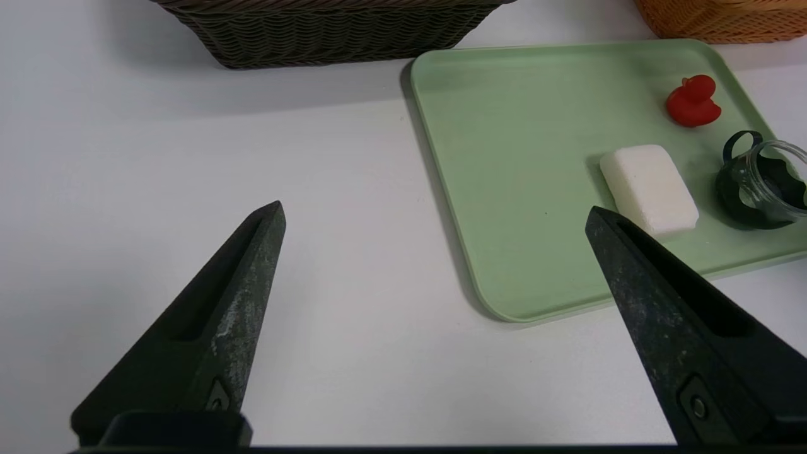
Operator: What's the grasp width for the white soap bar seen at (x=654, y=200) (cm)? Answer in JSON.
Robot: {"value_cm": 6.3}
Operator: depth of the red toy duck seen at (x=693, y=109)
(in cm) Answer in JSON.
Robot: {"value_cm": 40.8}
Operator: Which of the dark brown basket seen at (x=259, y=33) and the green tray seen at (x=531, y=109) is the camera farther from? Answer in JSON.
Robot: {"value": "green tray"}
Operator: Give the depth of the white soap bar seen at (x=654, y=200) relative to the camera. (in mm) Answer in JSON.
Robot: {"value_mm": 344}
